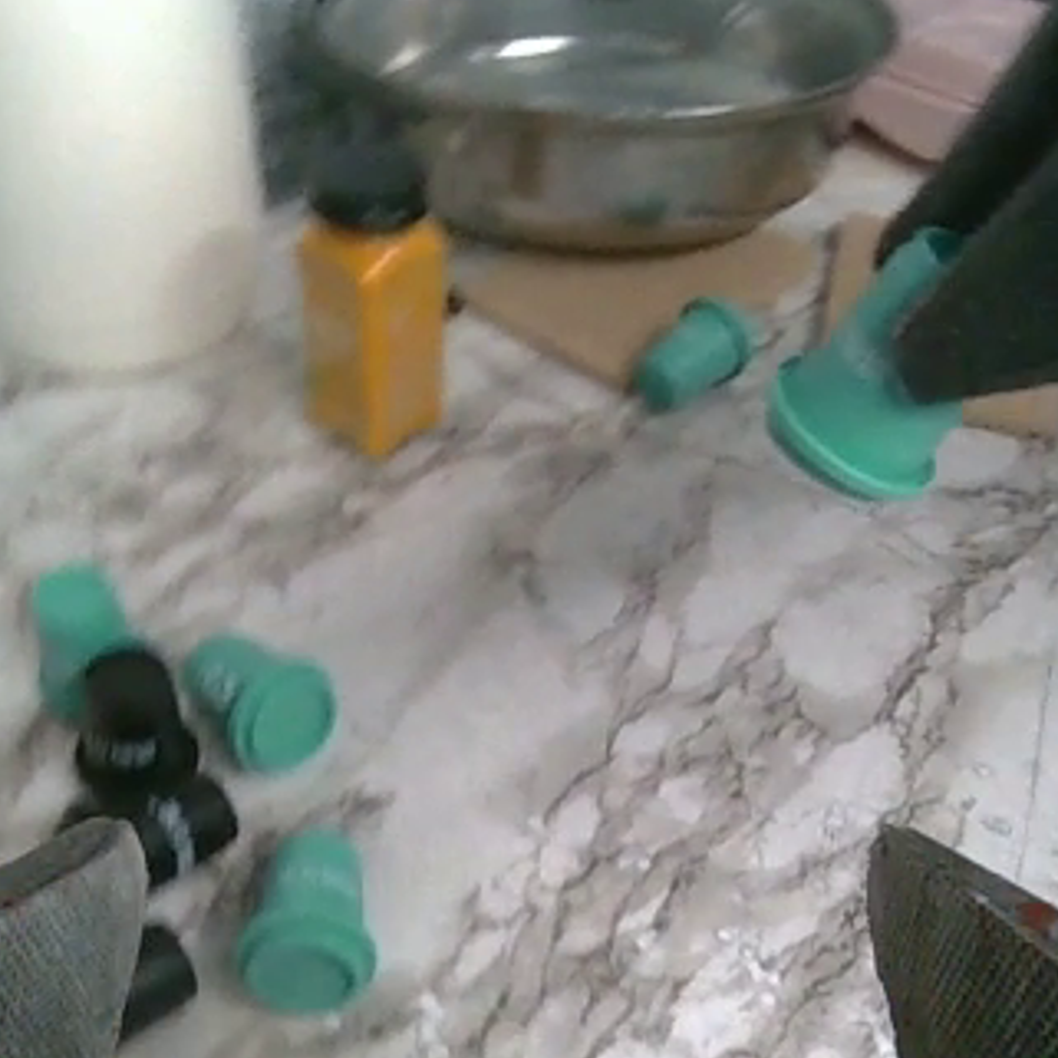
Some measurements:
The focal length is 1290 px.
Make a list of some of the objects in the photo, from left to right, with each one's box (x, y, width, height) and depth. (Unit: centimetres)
black plastic cap: [56, 775, 185, 115]; 34.7 cm
black plastic cap: [76, 649, 125, 142]; 36.2 cm
yellow bottle: [297, 142, 151, 316]; 43.6 cm
black plastic cap: [310, 138, 118, 96]; 42.6 cm
brown cardboard piece: [461, 227, 353, 162]; 55.9 cm

